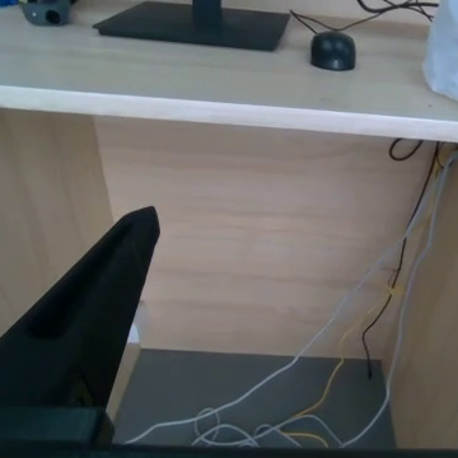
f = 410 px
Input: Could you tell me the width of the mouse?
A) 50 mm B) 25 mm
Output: A
